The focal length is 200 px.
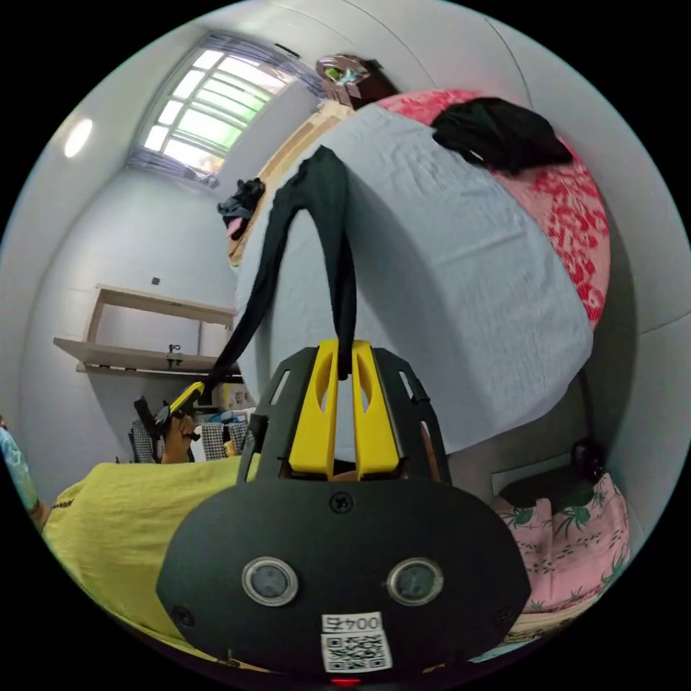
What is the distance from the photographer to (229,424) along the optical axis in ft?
4.626

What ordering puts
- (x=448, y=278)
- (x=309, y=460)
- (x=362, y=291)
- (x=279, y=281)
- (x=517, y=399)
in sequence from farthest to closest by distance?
(x=279, y=281), (x=362, y=291), (x=448, y=278), (x=517, y=399), (x=309, y=460)

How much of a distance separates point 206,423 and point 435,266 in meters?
1.770

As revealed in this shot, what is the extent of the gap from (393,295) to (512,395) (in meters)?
0.276

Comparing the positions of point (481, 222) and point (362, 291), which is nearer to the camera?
point (481, 222)

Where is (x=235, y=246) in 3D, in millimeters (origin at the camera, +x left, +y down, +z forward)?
(1252, -1196, 1904)

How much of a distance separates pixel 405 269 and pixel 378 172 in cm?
35.6

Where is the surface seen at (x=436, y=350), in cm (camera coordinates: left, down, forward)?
(-15.5, -0.2, 31.7)

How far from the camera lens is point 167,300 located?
1.918 metres

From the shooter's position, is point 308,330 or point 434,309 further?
point 308,330

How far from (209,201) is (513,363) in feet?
16.373

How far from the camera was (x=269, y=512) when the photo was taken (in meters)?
0.041

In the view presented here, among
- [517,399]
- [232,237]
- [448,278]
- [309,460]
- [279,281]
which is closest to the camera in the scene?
[309,460]

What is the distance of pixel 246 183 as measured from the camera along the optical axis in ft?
5.554

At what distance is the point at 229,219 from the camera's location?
184.1cm

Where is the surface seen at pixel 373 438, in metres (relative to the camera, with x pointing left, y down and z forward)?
(-0.011, 0.031, 0.068)

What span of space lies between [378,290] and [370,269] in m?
0.059

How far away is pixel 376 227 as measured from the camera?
16.59 inches

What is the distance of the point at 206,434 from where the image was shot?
127.1cm

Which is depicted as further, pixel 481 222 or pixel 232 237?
pixel 232 237

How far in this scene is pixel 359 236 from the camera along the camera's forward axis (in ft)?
1.477

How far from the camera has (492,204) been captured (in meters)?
0.253

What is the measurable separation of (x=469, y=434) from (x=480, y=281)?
0.249 meters
